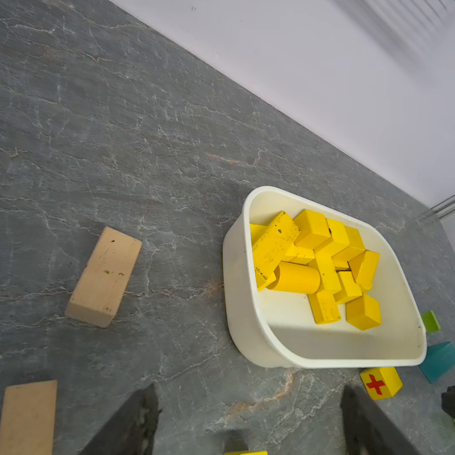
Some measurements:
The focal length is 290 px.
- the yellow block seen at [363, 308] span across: 1.6 in
